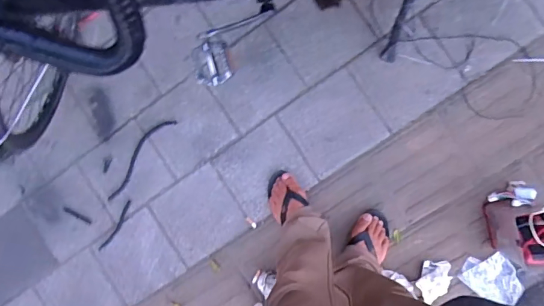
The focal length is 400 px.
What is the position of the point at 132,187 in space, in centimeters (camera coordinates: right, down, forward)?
(-45.0, 10.9, 130.2)

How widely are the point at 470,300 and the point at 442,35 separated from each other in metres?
0.94

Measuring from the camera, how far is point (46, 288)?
4.350 ft

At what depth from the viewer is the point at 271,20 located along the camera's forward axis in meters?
1.21

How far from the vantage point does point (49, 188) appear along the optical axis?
52.98 inches

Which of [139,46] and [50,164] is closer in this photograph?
[139,46]

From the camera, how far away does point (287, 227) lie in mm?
1143

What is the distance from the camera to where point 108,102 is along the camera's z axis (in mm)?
1286

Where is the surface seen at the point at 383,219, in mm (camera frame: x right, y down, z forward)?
(324, 193, 1175)

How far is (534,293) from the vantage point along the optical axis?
1105mm

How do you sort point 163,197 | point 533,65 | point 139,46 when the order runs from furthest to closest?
point 163,197 > point 533,65 > point 139,46

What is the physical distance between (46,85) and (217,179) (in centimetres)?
56.6

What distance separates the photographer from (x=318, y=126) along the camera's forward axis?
3.948ft

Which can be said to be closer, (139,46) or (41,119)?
(139,46)

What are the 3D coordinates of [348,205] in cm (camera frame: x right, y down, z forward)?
(22.4, 15.4, 118.2)

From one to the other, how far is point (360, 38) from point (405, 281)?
722 millimetres

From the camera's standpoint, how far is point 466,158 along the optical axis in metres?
1.15

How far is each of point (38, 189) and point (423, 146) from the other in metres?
1.24

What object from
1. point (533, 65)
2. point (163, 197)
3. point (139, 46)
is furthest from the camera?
point (163, 197)

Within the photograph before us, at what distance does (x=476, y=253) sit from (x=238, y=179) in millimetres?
722

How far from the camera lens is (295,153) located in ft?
3.96

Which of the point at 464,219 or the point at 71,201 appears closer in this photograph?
the point at 464,219

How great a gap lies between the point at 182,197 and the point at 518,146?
98.4 centimetres
